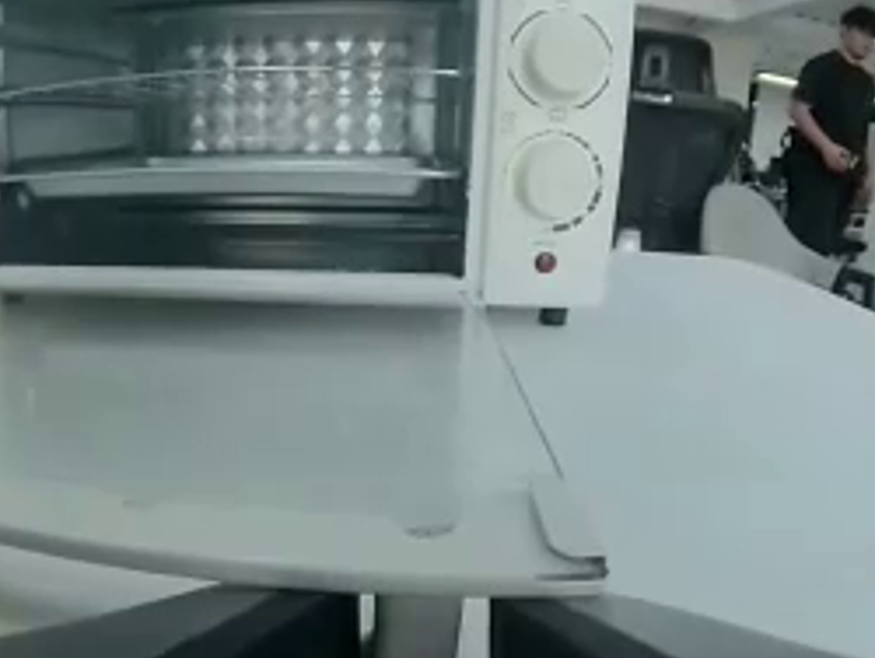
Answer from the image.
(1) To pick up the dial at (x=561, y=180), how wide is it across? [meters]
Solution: Somewhere near 0.047 meters.
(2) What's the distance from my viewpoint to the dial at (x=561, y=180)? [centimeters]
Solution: Somewhere near 26.9 centimeters.
